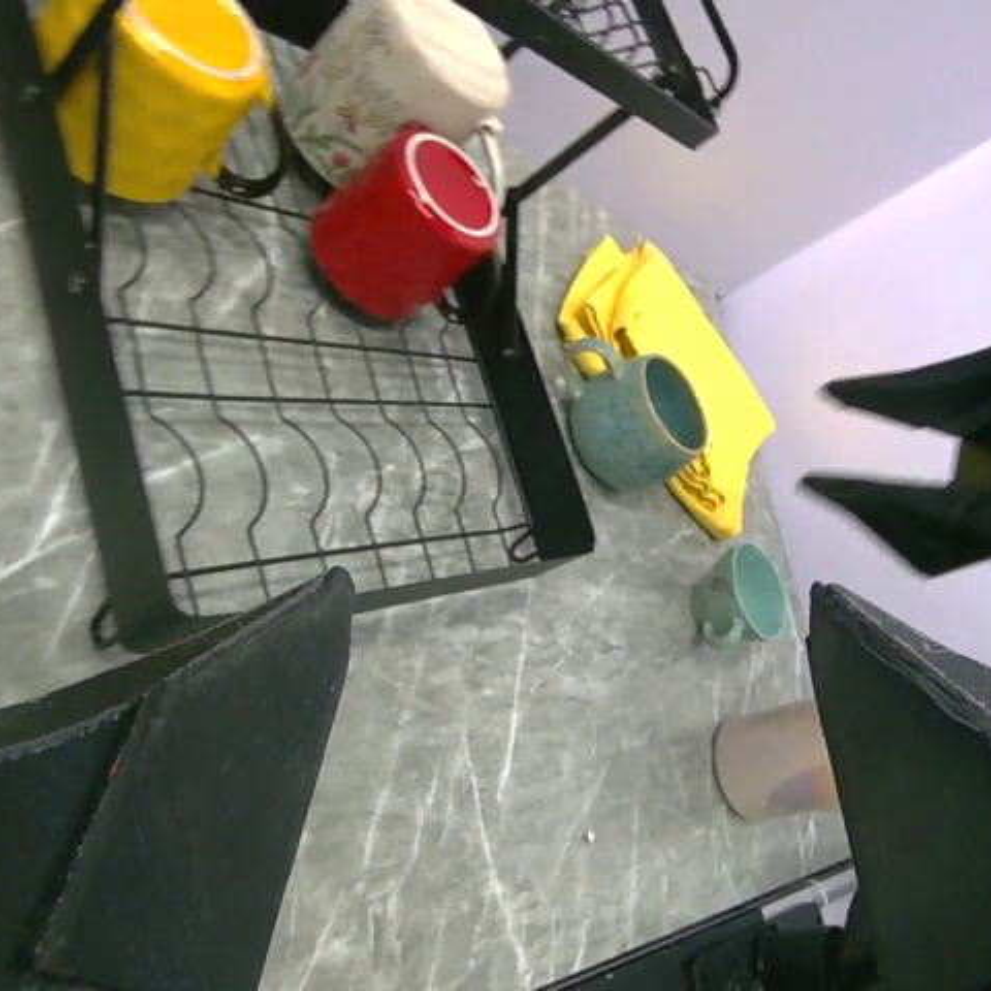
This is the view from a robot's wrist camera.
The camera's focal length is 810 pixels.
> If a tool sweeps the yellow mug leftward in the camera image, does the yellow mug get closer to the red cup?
no
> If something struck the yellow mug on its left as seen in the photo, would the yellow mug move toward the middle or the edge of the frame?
the middle
